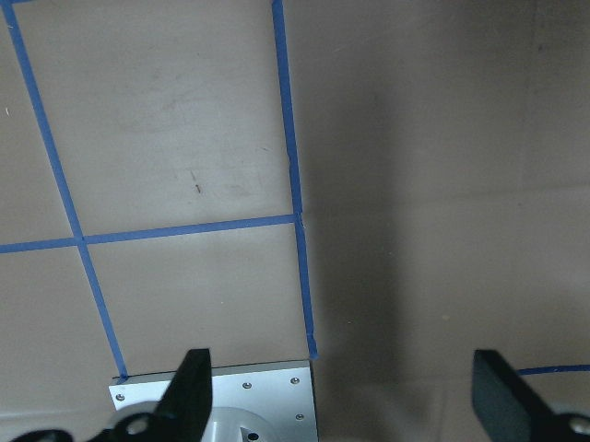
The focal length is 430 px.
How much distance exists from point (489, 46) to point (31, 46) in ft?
1.406

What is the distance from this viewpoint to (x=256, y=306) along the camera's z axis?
0.500 m

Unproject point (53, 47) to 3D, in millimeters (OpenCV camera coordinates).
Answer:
(-227, -160, 392)

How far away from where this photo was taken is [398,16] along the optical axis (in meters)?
0.392

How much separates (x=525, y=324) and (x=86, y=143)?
1.770ft

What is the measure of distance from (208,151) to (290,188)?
0.302ft

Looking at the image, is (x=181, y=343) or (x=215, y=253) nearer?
(x=215, y=253)

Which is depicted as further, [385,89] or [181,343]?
[181,343]

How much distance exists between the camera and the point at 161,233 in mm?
463

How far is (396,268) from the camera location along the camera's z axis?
0.488 m

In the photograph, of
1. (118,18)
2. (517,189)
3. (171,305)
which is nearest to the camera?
(118,18)

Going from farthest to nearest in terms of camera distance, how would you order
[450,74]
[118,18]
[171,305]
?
[171,305], [450,74], [118,18]

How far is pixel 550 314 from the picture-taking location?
1.699 feet

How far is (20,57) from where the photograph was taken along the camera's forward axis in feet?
1.294

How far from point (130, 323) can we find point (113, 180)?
0.176 m

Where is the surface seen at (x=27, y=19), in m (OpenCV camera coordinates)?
(-0.246, -0.182, 0.383)

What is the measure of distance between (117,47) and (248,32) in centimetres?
12.2

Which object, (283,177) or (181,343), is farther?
(181,343)

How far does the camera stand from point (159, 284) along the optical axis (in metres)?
0.486

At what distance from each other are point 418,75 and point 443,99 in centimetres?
3.5

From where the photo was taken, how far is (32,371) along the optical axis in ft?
1.723

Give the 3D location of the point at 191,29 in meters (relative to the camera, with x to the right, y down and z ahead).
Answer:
(-0.099, -0.176, 0.391)

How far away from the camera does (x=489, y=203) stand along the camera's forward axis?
1.518ft
